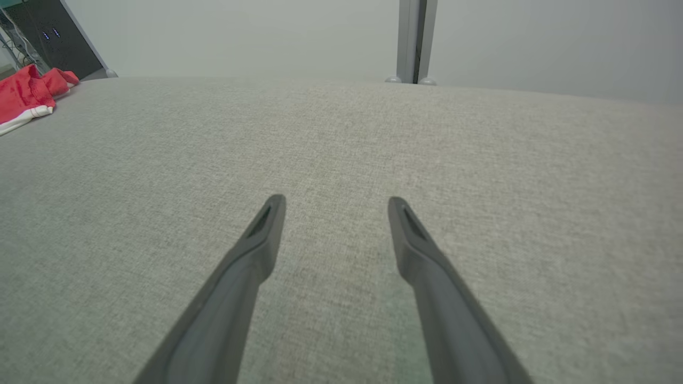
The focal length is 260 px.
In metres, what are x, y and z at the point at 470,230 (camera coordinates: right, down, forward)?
(0.066, 0.021, 0.132)

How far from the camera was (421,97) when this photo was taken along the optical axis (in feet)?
0.821

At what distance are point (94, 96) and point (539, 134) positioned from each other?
0.533 meters

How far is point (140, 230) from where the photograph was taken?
0.502 feet

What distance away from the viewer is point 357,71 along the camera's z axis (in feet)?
1.881

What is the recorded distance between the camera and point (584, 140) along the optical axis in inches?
7.03

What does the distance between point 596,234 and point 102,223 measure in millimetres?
280

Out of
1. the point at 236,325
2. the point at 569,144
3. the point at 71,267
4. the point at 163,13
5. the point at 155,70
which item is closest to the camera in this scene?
the point at 236,325

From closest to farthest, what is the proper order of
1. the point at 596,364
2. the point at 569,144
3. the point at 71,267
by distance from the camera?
the point at 596,364, the point at 71,267, the point at 569,144

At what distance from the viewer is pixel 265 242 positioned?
0.081 metres

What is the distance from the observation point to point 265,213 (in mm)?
94

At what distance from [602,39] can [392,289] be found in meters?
0.558

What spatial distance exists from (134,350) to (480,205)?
7.09 inches

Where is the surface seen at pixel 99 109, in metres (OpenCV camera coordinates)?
(-0.296, -0.098, 0.309)

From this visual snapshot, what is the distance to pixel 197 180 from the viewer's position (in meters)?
0.181

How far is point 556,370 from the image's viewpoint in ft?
0.291

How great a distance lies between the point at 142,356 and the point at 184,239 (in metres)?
0.058

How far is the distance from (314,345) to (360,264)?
0.040 meters

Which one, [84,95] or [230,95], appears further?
[84,95]

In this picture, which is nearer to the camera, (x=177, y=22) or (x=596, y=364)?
(x=596, y=364)

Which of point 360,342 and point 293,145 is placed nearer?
point 360,342

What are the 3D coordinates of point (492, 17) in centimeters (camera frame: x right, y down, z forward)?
(25.5, -28.7, 42.9)

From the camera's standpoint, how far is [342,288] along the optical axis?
117mm
